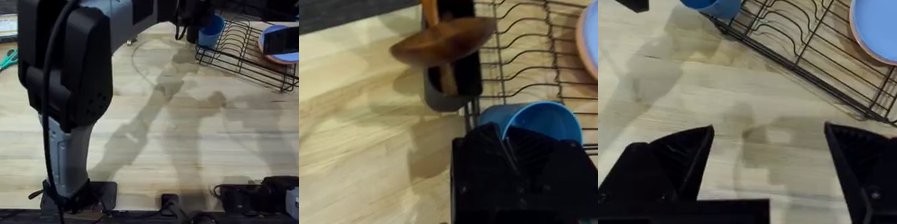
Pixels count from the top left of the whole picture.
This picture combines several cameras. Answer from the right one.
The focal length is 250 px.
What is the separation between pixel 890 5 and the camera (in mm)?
435

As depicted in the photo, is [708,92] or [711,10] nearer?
[711,10]

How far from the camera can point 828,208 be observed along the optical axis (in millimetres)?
447

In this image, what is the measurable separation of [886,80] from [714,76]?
13.09 inches

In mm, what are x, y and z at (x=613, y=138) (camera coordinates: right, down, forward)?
(-244, 49, 473)

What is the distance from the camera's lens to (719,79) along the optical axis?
475 mm

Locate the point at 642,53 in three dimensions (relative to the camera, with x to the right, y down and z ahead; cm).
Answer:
(-20.0, -11.3, 48.6)

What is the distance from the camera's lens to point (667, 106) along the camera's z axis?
18.68 inches

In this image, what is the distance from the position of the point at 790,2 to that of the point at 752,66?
150mm

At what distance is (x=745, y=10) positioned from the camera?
1.585ft

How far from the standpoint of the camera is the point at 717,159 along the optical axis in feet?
1.518

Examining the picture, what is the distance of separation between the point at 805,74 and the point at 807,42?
0.069 meters

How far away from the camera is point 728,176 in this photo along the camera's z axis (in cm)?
45.9

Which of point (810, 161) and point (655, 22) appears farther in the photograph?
point (655, 22)

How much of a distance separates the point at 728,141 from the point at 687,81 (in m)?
0.138

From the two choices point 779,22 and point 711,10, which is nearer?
point 711,10

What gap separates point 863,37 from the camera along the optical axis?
0.420 meters

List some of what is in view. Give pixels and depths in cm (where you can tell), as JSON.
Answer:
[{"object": "cup", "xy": [708, 0]}, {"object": "rack", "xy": [817, 50], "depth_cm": 46.8}]
